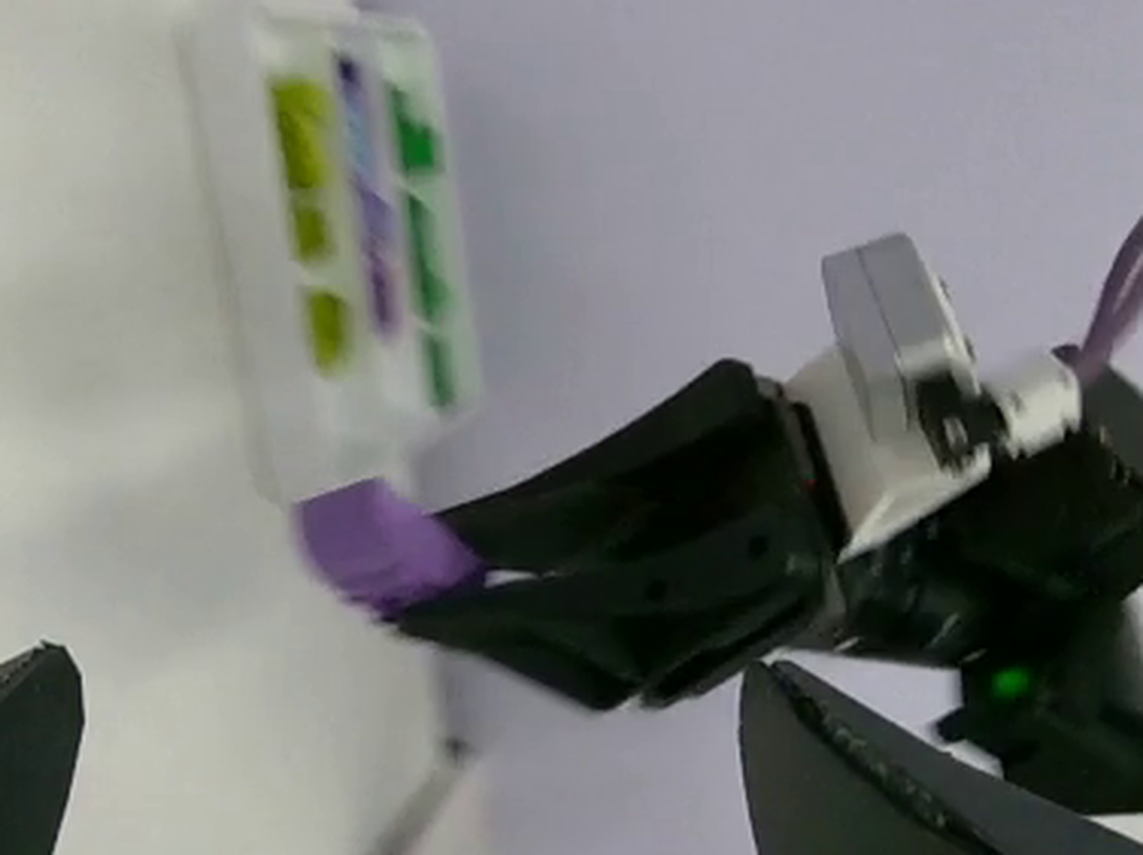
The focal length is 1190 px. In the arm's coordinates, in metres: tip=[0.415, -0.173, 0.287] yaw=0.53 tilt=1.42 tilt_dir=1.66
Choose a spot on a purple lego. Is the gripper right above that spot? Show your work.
Purple lego: at (380, 550)
Where the gripper would land: left of the image
Error right in the image ≈ 0.172 m
Error up in the image ≈ 0.057 m
Image right, in the arm's axes = (cos(yaw), sin(yaw)) = (cos(0.53), sin(0.53)) = (0.863, 0.506)
Image up, in the arm's axes = (-sin(yaw), cos(yaw)) = (-0.506, 0.863)
Move = error right × image right + error up × image up = 0.172 × (0.863, 0.506) + 0.057 × (-0.506, 0.863) = (0.120, 0.136) m
Goal = tip + move = (0.415, -0.173) + (0.120, 0.136) = (0.535, -0.037) m
Distance to move = √(0.120² + 0.136²) = 0.181 m
Lined up (within 0.02 m)? 0.181 ≥ 0.02, so no
